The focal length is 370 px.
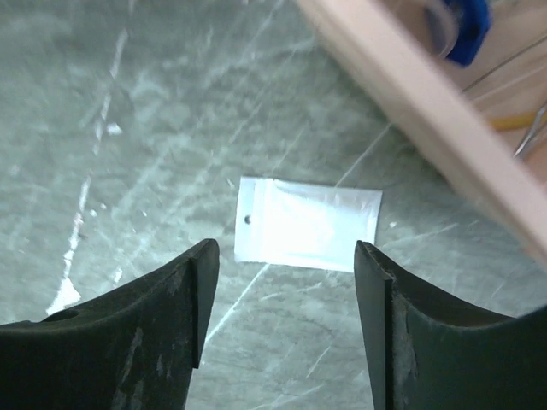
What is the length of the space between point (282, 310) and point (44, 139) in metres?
0.203

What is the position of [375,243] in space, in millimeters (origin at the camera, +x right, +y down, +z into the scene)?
(73, 27, 260)

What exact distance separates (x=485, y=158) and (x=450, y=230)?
6.44 inches

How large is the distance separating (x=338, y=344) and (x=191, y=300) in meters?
0.185

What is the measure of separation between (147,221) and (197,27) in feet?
0.442

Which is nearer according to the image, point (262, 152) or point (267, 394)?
point (262, 152)

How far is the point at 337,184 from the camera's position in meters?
0.255

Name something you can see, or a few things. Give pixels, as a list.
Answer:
- white mesh square (308,223)

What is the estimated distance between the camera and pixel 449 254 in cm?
25.9

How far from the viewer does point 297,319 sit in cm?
27.2

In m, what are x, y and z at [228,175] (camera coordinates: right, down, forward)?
(-0.030, -0.020, 0.258)

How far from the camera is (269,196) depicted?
0.845 ft

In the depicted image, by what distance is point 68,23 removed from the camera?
0.248 metres

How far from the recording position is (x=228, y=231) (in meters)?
0.264

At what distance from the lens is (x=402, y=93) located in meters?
0.107

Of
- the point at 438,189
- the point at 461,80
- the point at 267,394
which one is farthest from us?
the point at 267,394

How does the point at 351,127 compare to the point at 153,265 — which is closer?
the point at 351,127

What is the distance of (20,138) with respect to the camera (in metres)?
0.262
